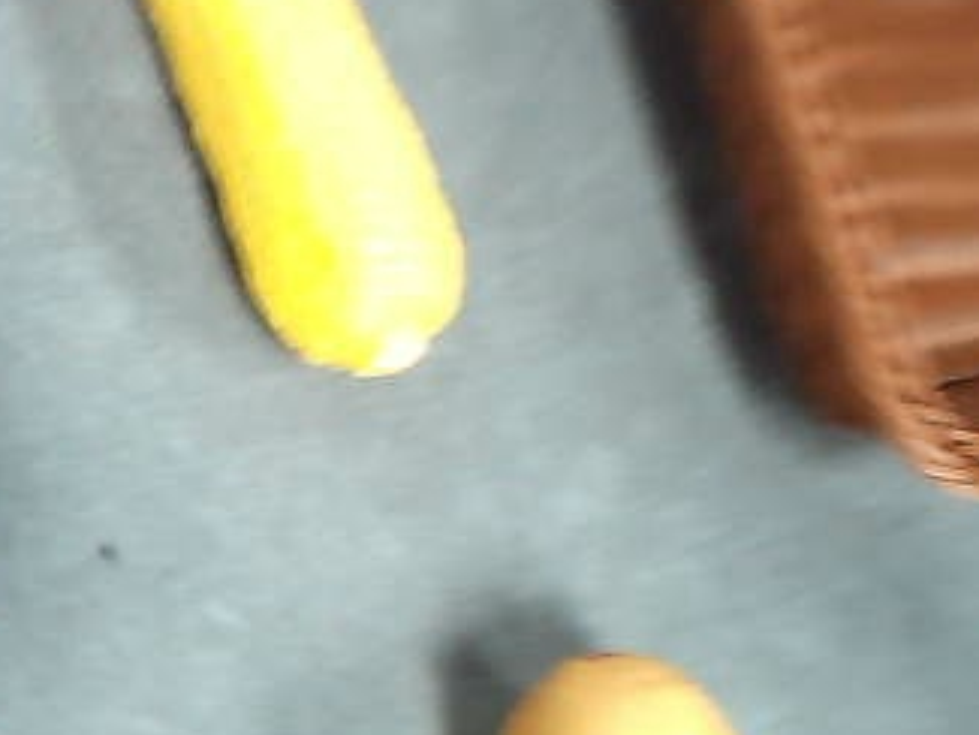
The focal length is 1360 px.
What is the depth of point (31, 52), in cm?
29.5
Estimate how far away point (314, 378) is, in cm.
31.2
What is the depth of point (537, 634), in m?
0.328
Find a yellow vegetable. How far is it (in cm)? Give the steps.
Location: (332, 197)
Endpoints: (189, 122), (379, 52)
Apparent size = sqrt((379 - 189)^2 + (122 - 52)^2) = 202 px
True size ≈ 4.4 cm
Distance from the camera = focal length * true size / apparent size = 1360 * 4.4 / 202 = 29.6 cm
